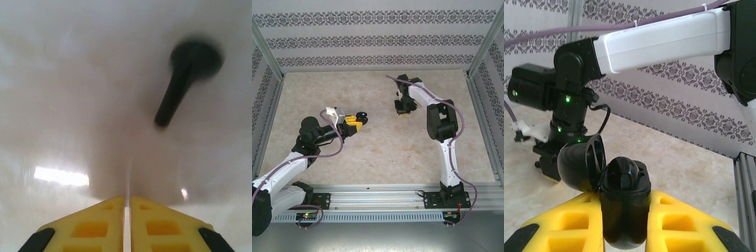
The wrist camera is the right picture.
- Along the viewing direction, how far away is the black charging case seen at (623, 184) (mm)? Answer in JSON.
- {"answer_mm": 76}
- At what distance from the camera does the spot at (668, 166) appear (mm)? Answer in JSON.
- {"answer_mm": 566}
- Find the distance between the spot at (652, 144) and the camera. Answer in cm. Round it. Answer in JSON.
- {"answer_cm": 65}
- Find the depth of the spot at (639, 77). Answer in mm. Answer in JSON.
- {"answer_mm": 783}
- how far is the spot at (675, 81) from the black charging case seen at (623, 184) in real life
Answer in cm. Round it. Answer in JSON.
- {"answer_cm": 70}
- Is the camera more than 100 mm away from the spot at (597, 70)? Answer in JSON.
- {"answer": true}
